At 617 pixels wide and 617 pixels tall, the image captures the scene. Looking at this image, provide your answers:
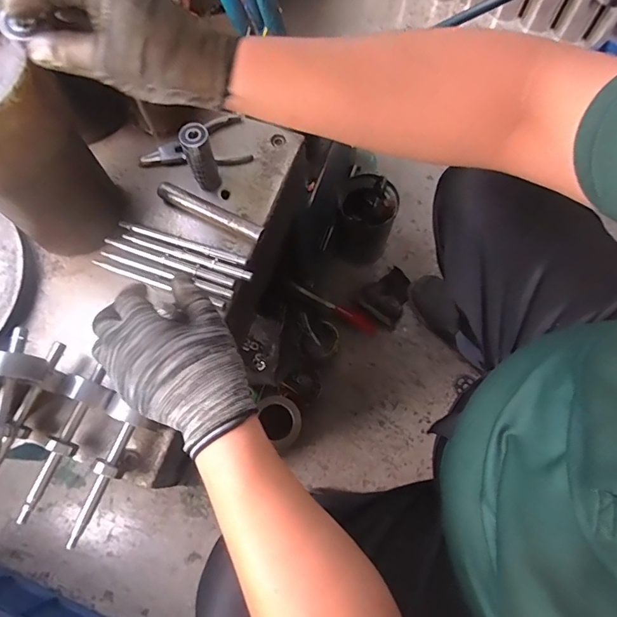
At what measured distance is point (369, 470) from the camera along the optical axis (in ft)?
2.834

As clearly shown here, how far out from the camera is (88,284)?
52.4cm

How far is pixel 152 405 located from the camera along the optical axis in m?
0.380

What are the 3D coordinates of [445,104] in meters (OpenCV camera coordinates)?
(0.107, -0.160, 0.354)

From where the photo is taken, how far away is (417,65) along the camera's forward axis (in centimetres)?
35.0

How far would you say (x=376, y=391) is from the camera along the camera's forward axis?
915 millimetres

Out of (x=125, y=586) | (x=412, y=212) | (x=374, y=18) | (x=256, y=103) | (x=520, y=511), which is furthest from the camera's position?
(x=374, y=18)

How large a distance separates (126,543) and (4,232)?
59.9 centimetres

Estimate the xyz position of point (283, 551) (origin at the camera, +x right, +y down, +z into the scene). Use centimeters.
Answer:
(-1.9, 18.4, 34.3)

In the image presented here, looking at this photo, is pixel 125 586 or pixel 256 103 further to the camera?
pixel 125 586

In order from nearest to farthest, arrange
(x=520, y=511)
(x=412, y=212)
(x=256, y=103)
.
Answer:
(x=520, y=511), (x=256, y=103), (x=412, y=212)

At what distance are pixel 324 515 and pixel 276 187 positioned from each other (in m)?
0.378

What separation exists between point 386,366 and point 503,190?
20.50 inches

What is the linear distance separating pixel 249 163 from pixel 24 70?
270mm

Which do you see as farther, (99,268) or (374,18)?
(374,18)

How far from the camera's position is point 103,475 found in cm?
41.9

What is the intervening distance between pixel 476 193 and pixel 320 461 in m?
0.589

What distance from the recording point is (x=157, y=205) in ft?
1.838

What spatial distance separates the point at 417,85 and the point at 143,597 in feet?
2.951

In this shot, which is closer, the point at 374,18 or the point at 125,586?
the point at 125,586

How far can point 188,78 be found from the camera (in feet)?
1.104

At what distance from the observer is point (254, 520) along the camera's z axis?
0.347 meters

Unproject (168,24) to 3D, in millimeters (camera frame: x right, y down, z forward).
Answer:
(-98, -200, 318)
